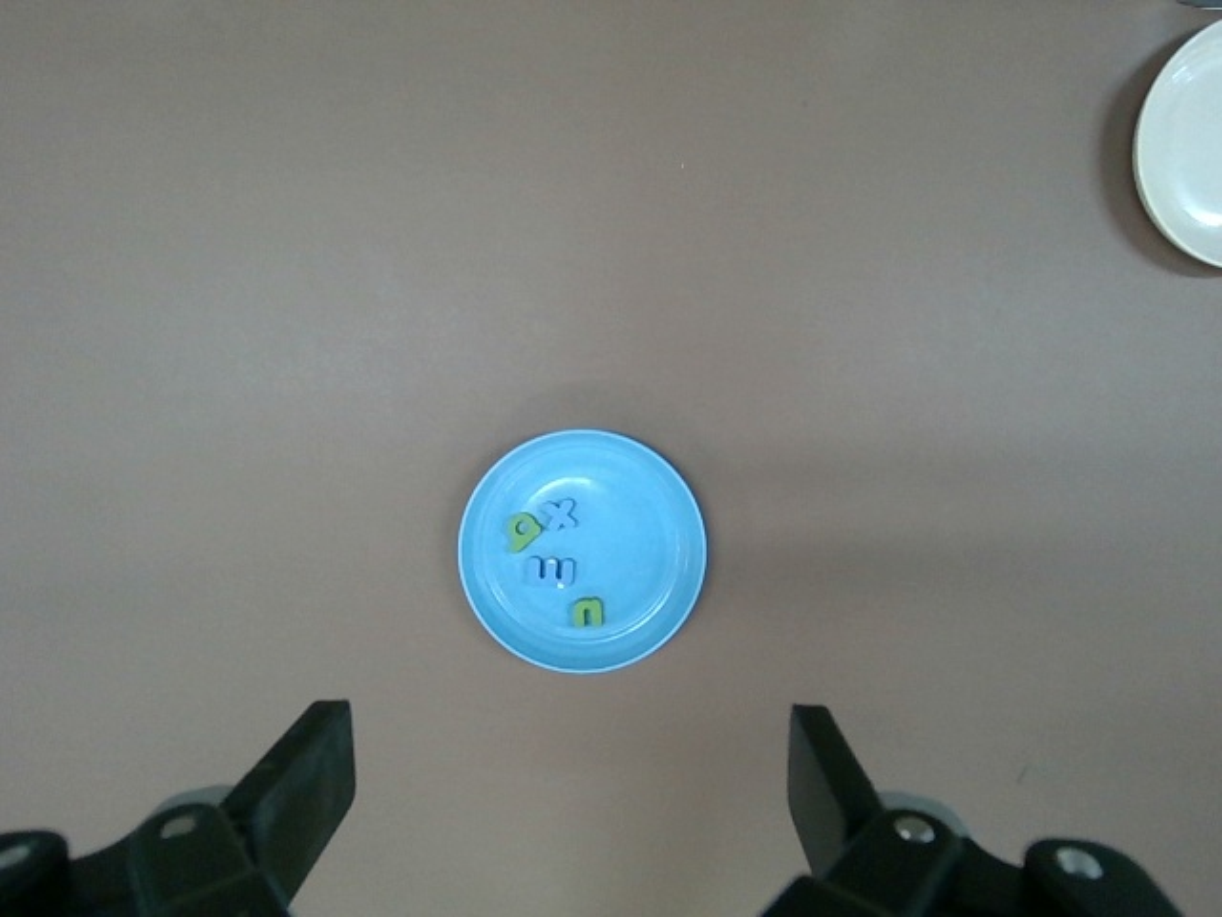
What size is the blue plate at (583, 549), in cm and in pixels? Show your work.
Real size ~ 19.9 cm
Edges: (459, 551), (705, 551)
Apparent size = 705 - 459 = 246 px
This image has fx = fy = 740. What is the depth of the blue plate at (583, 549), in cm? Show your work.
Distance from the camera = focal length * real size / apparent size = 740 * 19.9 / 246 = 59.9 cm
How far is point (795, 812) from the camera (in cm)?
14.5
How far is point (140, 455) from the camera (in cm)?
60.5
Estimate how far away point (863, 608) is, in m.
0.631
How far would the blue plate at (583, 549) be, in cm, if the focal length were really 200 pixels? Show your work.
Distance from the camera = focal length * real size / apparent size = 200 * 19.9 / 246 = 16.2 cm
